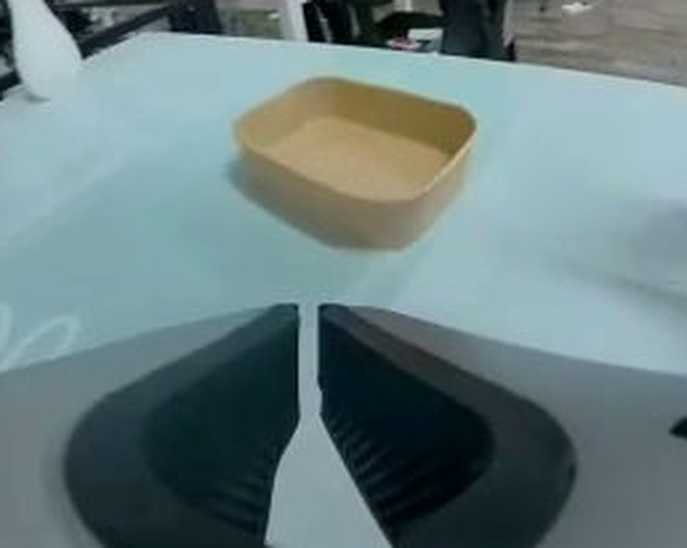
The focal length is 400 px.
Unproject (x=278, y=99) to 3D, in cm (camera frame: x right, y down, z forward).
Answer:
(-5.2, -13.8, 30.0)

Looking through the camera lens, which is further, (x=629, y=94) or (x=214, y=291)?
(x=629, y=94)

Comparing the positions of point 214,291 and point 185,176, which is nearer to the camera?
point 214,291

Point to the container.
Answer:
[355,158]

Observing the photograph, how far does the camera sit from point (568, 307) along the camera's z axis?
0.668 feet

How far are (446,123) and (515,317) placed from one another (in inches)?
5.57

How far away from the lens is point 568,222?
23.6 cm

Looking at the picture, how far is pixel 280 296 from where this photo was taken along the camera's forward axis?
23.4 centimetres

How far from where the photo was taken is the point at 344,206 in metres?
0.228

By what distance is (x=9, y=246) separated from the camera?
0.928 feet

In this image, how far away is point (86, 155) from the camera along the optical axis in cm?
36.3

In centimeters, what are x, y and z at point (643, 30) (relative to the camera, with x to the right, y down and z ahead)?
(202.9, -137.7, 199.5)

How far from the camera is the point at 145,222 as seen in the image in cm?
28.6

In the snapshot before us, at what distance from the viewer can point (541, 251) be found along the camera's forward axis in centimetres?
22.7

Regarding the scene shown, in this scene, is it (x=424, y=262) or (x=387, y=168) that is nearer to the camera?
(x=424, y=262)

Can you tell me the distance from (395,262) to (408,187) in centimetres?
6.3

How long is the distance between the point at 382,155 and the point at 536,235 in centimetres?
12.6

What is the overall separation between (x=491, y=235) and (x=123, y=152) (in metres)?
0.340
